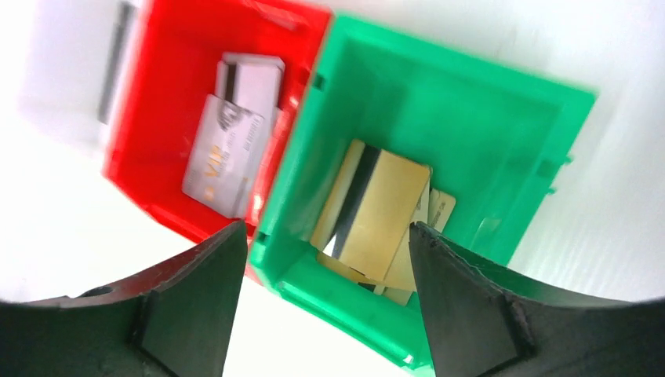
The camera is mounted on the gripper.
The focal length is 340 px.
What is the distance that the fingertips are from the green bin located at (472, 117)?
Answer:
Around 130 mm to the green bin located at (472, 117).
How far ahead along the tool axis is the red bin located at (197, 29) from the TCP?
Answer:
146 mm ahead.
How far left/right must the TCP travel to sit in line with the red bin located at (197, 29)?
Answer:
Should be 89 mm to the left.
